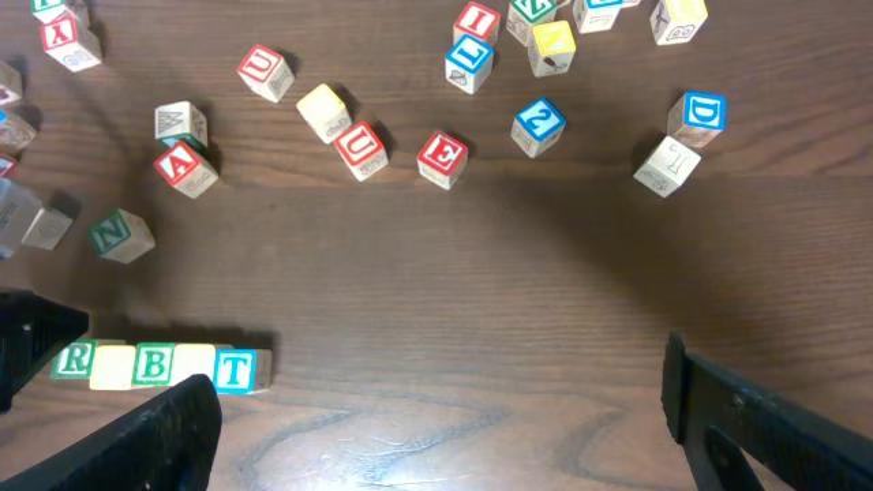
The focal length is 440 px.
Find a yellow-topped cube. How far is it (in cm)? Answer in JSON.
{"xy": [550, 49], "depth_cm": 36.2}
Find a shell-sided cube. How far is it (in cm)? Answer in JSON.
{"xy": [322, 109], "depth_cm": 35.7}
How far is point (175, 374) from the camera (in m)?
0.312
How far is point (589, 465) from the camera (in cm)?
31.2
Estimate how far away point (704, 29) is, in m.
0.396
